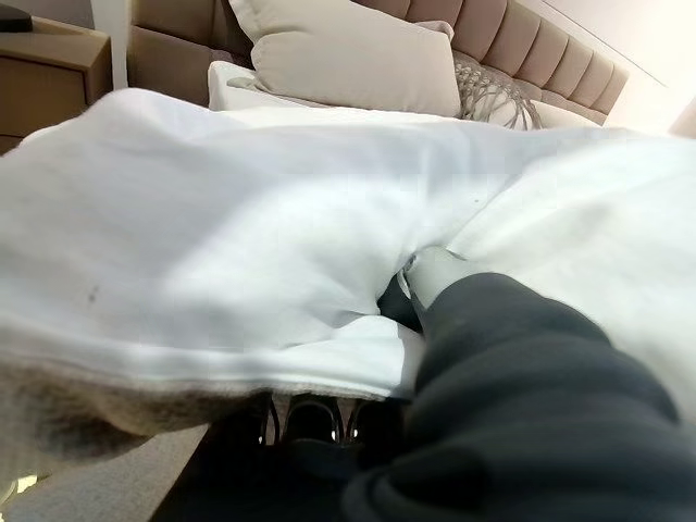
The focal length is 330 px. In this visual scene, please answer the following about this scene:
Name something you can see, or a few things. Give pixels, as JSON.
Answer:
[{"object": "padded headboard", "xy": [544, 49]}]

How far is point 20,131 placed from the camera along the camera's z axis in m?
0.69

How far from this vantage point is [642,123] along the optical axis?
6.570 ft
